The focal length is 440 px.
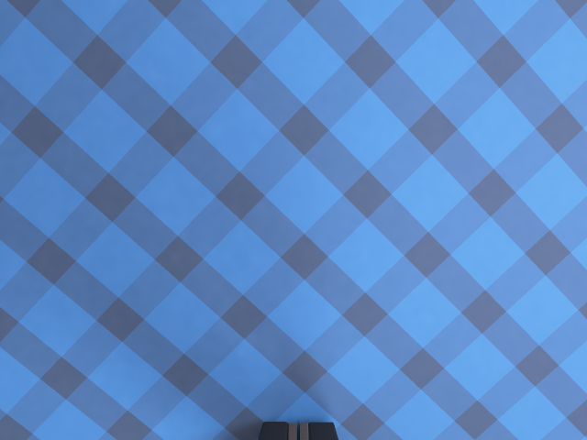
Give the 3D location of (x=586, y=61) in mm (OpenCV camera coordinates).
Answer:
(76, -41, 115)

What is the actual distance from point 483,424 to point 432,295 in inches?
1.74

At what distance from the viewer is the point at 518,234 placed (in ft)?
0.400

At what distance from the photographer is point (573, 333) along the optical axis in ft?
0.419

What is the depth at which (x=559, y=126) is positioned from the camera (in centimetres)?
11.7

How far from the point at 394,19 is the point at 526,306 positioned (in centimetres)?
8.6

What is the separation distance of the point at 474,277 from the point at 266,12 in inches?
3.52

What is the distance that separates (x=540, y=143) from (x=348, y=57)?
56 mm

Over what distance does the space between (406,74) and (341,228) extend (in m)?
0.043

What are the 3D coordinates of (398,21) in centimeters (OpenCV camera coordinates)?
(2.6, -5.0, 11.1)

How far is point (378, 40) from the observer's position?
0.112 metres

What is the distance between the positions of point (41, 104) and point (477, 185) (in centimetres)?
11.5

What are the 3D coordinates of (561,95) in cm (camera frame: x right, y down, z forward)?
(7.0, -3.2, 11.6)

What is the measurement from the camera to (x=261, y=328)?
12.4 centimetres

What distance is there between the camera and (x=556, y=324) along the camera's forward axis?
0.127 m

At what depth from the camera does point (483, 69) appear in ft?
0.374

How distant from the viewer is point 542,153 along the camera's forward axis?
4.66 inches

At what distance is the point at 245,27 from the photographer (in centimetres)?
11.0
